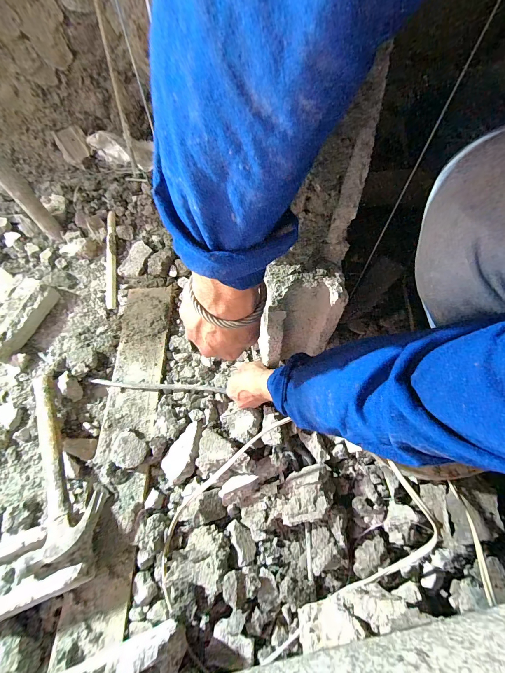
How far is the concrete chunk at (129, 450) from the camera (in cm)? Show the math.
Opposite edges: (129, 430), (129, 469)
Physical span ≈ 6.8 cm
Apparent span = 469 − 430 = 39 px
Focal length ≈ 310 px
Depth = focal length × physical span ÷ apparent span = 310 × 6.8 ÷ 39 = 54.1 cm
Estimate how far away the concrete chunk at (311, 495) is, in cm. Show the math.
Opposite edges: (308, 466), (308, 523)
Physical span ≈ 8.8 cm
Apparent span = 523 − 466 = 57 px
Depth = focal length × physical span ÷ apparent span = 310 × 8.8 ÷ 57 = 47.9 cm
